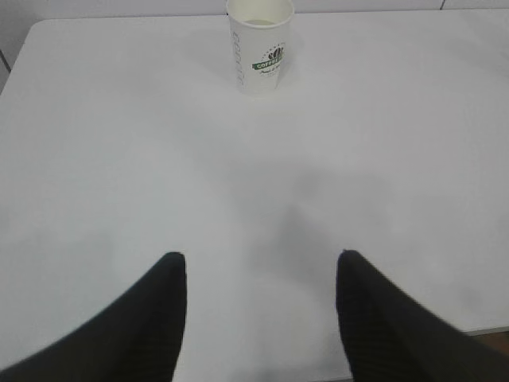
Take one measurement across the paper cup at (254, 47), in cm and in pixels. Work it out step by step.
Actual size ≈ 6.9 cm
Edge pixels: (232, 47), (286, 47)
Apparent size = 286 - 232 = 54 px
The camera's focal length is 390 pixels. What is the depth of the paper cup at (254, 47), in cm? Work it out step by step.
Depth = focal length × actual size / apparent size = 390 × 6.9 / 54 = 49.8 cm
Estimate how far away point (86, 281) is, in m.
0.365
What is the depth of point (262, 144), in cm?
49.0
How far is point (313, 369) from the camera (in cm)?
32.3
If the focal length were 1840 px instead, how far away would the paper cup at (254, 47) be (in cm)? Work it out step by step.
Depth = focal length × actual size / apparent size = 1840 × 6.9 / 54 = 235.1 cm
